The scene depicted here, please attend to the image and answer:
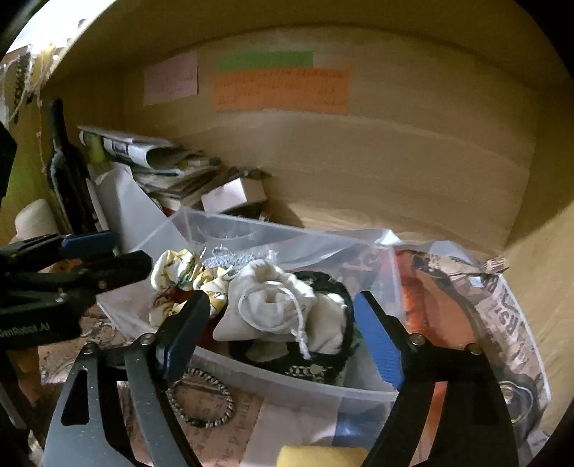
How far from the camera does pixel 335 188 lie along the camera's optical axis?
0.309 meters

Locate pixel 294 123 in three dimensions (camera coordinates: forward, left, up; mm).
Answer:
(278, -18, 158)

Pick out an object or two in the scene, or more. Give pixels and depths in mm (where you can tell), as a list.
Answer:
- white drawstring pouch (276, 309): 128 mm
- box (298, 377)

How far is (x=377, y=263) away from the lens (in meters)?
0.231

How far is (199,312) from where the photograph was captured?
0.094 m

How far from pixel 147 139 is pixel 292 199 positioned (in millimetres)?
245

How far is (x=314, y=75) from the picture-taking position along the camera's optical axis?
23.2 centimetres

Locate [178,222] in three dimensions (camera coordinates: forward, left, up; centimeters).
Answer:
(25.4, 12.9, 1.9)

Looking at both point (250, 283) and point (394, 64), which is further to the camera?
point (394, 64)

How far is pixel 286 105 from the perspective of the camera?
267mm

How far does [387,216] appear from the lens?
301 millimetres

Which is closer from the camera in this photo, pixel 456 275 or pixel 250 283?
pixel 250 283

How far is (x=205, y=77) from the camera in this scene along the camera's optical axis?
27.2 cm

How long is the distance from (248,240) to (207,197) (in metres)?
0.096

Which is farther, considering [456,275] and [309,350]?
[456,275]

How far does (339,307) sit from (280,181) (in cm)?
21.8

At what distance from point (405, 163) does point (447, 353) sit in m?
0.262

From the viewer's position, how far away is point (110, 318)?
0.158m
